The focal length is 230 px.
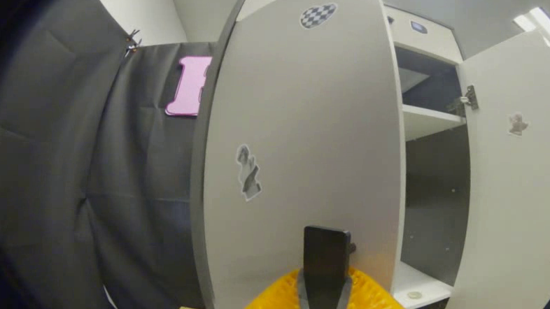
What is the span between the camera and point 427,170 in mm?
480

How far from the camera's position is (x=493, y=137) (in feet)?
0.845

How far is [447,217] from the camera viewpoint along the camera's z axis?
382 mm

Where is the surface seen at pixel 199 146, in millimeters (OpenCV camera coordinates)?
(-114, -14, 321)

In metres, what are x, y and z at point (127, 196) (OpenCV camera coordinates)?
(-0.626, 0.184, 0.765)

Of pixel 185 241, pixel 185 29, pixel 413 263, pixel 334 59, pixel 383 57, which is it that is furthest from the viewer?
pixel 185 29

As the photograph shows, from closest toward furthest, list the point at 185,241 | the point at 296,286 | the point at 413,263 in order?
the point at 296,286
the point at 413,263
the point at 185,241

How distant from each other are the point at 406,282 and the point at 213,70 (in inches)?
27.65

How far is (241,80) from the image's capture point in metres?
0.285

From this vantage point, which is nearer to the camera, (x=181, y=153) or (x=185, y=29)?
(x=181, y=153)

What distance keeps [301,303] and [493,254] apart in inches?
16.08

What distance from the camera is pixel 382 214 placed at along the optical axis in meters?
0.135

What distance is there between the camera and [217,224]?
28.0 cm

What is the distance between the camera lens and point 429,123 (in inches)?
15.21

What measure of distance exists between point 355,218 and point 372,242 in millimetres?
25

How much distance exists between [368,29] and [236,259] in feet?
1.041

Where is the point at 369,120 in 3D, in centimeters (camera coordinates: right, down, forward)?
(6.9, -2.9, 15.4)

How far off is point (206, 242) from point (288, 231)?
164 millimetres

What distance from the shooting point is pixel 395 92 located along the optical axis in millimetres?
139

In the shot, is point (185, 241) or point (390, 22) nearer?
point (390, 22)

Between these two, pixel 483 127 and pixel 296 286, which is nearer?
pixel 296 286

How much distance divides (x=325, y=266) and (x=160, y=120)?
927mm

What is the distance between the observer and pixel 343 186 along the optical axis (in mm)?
164
